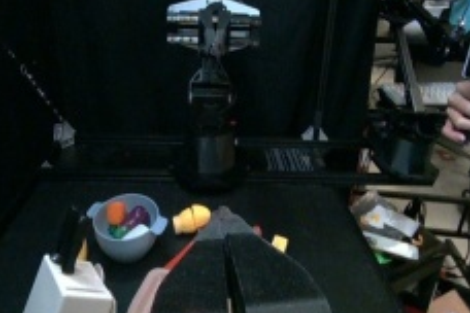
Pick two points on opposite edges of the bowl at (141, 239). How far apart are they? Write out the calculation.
Physical size: about 12.1 cm
Edges: (100, 243), (156, 204)
Size in pixels = sqrt((156 - 100)^2 + (243 - 204)^2) = 68 px
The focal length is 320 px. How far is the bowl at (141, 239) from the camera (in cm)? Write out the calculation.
Depth = focal length * physical size / size in pixels = 320 * 12.1 / 68 = 56.9 cm
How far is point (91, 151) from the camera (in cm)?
94.0
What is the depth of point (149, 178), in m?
0.81
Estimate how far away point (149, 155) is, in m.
0.93
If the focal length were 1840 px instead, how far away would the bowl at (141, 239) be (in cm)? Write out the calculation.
Depth = focal length * physical size / size in pixels = 1840 * 12.1 / 68 = 327.4 cm
